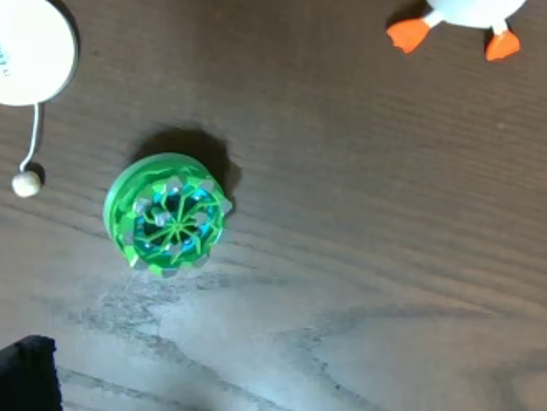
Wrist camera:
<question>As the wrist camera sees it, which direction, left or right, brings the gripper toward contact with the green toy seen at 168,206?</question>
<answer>left</answer>
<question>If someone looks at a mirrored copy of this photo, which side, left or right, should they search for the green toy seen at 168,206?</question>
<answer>right</answer>
